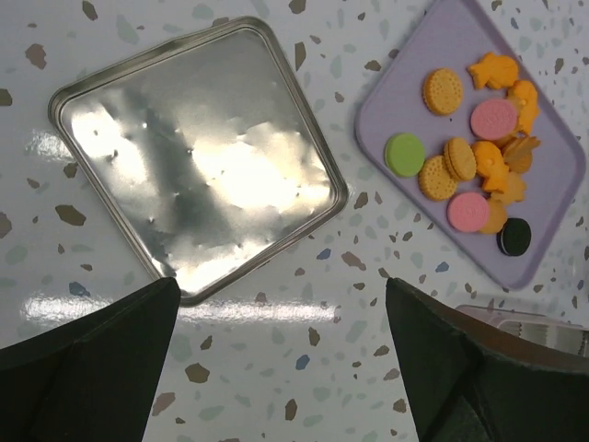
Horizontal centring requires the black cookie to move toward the left.
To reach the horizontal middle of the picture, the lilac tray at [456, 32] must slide left.
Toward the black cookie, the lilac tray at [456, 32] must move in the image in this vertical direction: down.
